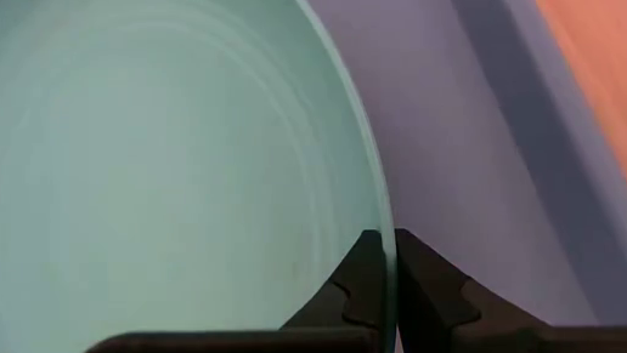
Q1. Which is the more faraway one, the spot at pixel (344,169) or the spot at pixel (448,23)?
A1. spot at pixel (448,23)

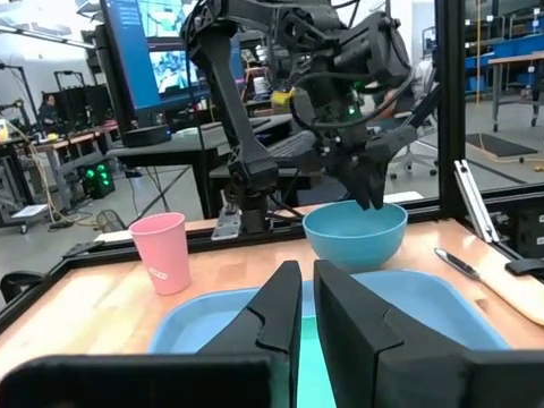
Q2. Which is the more faraway one, the spot at pixel (27,17) or the spot at pixel (179,142)?
A2. spot at pixel (27,17)

